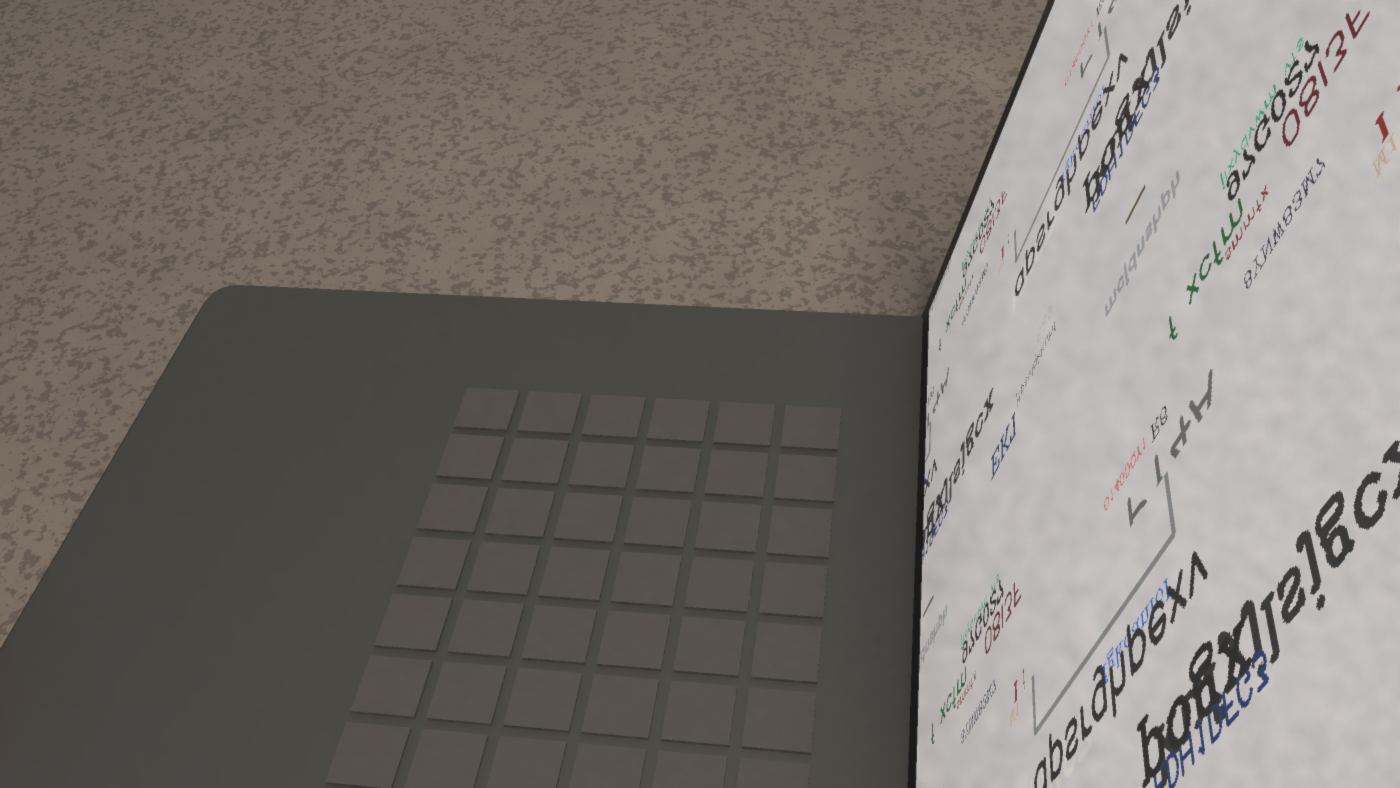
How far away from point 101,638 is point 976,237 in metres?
0.250

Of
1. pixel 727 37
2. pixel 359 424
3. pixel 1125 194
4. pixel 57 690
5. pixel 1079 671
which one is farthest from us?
pixel 727 37

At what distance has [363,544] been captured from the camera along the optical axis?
36.7cm

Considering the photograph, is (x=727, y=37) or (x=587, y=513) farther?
(x=727, y=37)

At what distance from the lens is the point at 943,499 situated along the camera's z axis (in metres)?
0.333

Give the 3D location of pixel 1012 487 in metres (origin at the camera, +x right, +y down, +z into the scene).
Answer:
(0.063, 0.019, 0.274)

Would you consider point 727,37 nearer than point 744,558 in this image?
No

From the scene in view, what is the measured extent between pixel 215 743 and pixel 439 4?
1.218 ft

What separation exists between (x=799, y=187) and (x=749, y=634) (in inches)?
7.92

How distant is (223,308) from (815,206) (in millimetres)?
202

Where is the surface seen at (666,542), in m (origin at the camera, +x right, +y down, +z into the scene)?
(-0.009, 0.039, 0.360)

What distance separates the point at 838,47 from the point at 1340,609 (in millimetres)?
443

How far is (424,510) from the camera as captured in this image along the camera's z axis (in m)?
0.373

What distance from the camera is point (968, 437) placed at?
1.053ft

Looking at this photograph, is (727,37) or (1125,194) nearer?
(1125,194)

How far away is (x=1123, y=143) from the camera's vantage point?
250mm

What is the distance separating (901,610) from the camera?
13.44 inches

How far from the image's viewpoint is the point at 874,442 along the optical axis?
382 mm

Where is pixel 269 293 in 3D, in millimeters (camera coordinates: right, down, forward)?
(-140, -33, 444)

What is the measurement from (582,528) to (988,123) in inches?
9.54

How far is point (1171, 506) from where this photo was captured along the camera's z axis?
190 mm

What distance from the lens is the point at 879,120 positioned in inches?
20.25

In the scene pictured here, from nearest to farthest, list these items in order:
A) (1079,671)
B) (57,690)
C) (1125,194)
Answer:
(1079,671)
(1125,194)
(57,690)
